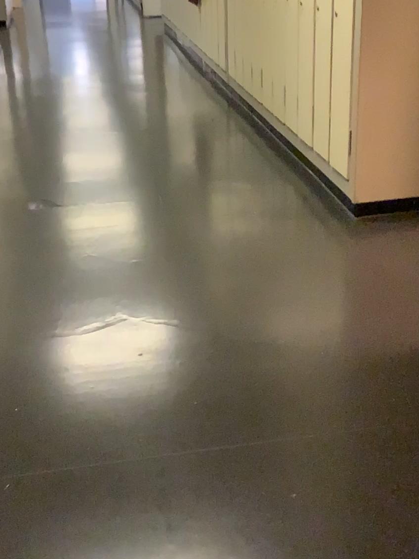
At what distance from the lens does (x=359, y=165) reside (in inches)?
153

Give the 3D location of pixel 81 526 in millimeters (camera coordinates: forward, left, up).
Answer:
(2087, 335, -640)

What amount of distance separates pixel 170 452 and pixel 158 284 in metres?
1.15

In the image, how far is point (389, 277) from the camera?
3.36m

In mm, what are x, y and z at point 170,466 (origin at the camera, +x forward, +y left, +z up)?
(2295, 114, -533)

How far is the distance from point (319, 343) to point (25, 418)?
107cm

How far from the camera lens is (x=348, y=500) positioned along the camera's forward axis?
216 centimetres

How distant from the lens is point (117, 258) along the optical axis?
3.65 meters

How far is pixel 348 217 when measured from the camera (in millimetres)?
3995

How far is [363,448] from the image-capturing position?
2.34 m

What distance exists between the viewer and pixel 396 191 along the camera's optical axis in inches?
155

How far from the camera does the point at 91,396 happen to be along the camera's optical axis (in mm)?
2631

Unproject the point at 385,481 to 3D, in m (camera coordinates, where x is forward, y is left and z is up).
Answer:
(2.21, -0.48, -0.54)

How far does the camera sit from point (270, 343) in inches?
115
